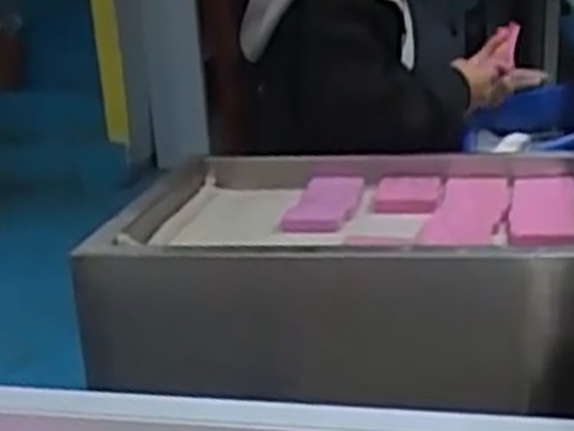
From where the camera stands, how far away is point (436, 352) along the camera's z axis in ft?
2.807

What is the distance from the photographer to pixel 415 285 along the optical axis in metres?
0.841

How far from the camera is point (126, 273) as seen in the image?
90.6 centimetres

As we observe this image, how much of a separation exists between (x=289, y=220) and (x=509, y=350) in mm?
318

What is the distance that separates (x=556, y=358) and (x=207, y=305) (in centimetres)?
31.6

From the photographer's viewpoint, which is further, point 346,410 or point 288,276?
point 288,276

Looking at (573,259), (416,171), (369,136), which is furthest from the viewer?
(369,136)

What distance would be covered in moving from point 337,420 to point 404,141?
2.153 ft

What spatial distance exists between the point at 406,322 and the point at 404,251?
68mm

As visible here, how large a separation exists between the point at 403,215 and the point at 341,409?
0.408 m

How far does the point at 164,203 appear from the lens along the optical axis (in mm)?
1073

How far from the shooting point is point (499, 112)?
1.489m

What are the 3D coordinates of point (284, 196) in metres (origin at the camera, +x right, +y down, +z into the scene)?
(-0.002, -0.022, 1.207)

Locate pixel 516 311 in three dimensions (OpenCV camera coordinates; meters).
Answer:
(0.198, 0.083, 0.829)

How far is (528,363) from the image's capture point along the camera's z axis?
2.761 ft

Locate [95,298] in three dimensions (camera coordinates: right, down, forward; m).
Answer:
(-0.177, 0.078, 0.930)

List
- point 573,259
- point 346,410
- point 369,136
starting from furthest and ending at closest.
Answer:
point 369,136 > point 573,259 > point 346,410

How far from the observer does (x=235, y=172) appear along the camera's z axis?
1.211m

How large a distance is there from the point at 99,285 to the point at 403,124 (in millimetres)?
501

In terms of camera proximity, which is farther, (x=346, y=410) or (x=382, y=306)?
(x=382, y=306)

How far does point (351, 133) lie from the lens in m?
1.316

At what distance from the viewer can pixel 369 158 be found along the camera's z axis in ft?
3.834

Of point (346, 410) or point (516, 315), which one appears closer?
point (346, 410)
